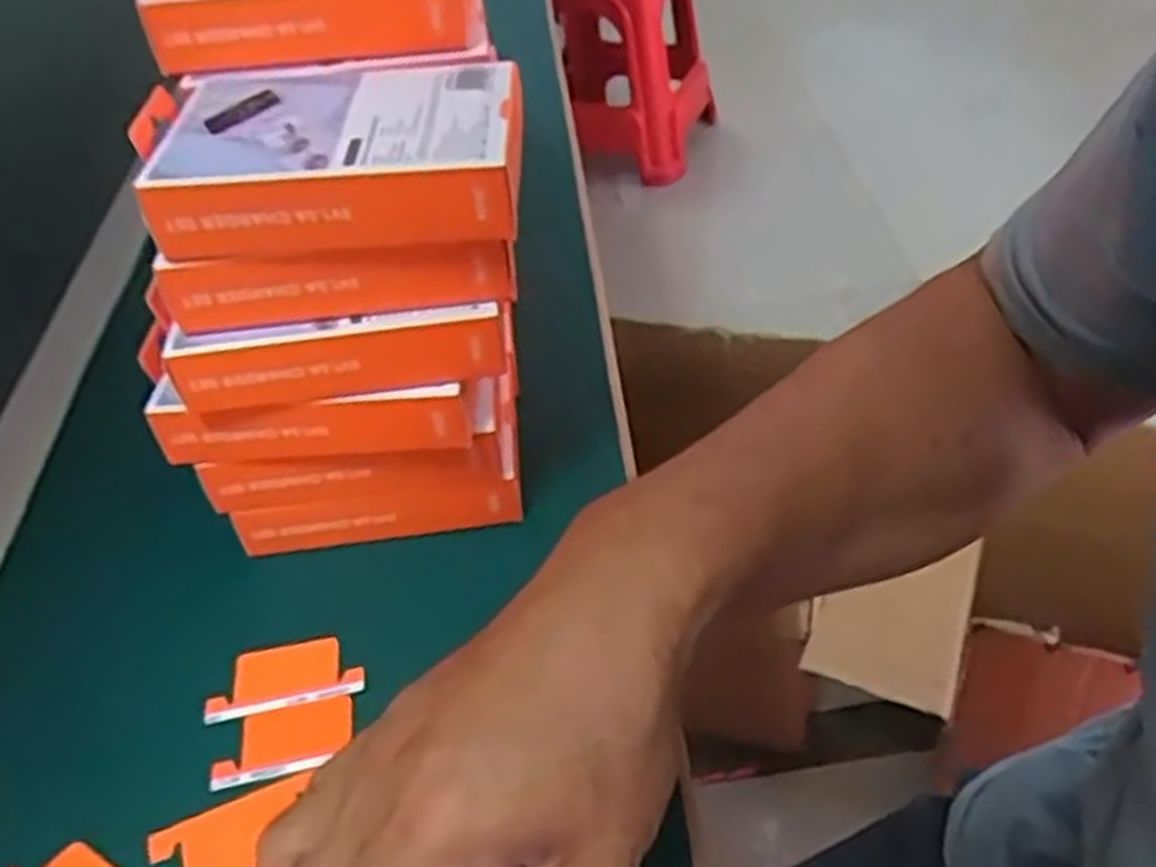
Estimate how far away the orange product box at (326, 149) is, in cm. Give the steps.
Edge pixels: (138, 174), (522, 152)
Physical span ≈ 14.3 cm
Span in the image = √((522 - 138)² + (174 - 152)²) = 385 px
Focal length ≈ 1000 px
Depth = focal length × physical span / span in the image = 1000 × 14.3 / 385 = 37.1 cm
